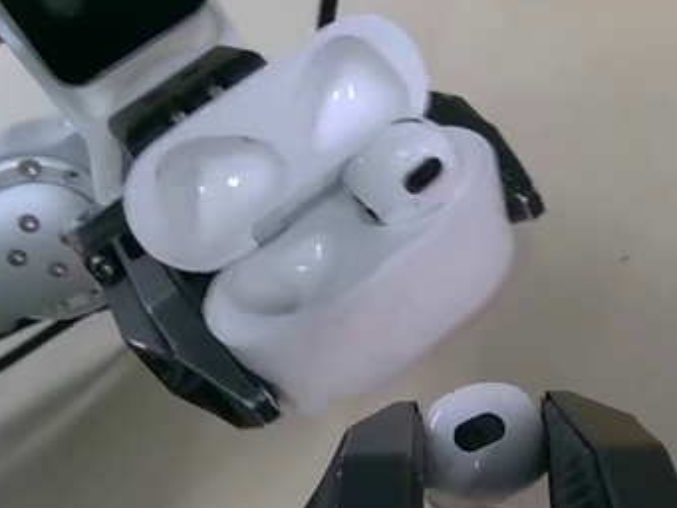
4 cm of clearance, enough for the earbud at (404, 173)?
Answer:
Yes
Give me the range from the camera to the earbud at (404, 173). [cm]
Answer:
12.4 cm
